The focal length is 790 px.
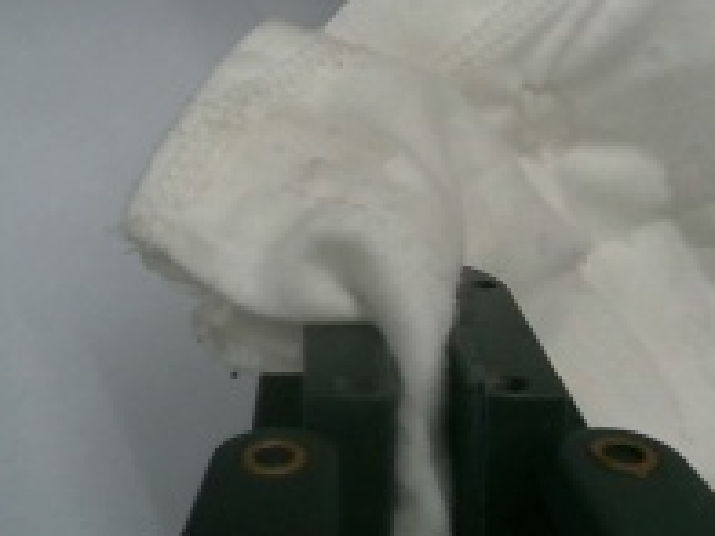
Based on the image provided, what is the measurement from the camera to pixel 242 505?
65 mm

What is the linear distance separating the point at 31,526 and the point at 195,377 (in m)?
0.044

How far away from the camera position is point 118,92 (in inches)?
8.60

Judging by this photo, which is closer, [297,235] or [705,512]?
[705,512]

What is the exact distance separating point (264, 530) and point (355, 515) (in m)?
0.022

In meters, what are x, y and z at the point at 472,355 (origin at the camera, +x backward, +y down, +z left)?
(-0.087, 0.010, -0.013)

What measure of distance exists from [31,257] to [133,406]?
0.162ft

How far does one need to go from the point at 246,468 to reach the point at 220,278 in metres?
0.034

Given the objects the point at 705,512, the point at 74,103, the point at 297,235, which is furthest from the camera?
the point at 74,103

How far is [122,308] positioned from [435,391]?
0.107m

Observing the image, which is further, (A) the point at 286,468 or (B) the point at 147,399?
(B) the point at 147,399

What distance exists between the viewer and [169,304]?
0.180 metres

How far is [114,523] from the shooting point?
0.152 meters

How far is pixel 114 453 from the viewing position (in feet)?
0.525

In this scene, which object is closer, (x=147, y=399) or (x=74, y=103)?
(x=147, y=399)

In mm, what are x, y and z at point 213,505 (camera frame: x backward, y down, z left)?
(-65, 20, 12)

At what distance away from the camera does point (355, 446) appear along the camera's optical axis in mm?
81

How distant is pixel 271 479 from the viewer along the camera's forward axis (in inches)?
2.72

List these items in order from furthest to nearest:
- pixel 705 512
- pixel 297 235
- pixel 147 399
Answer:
pixel 147 399, pixel 297 235, pixel 705 512

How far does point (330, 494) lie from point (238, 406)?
0.103 m

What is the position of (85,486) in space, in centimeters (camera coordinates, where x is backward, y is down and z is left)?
(-15.6, 4.4, 5.5)

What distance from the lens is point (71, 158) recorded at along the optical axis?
0.204 metres

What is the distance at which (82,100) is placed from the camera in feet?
0.710
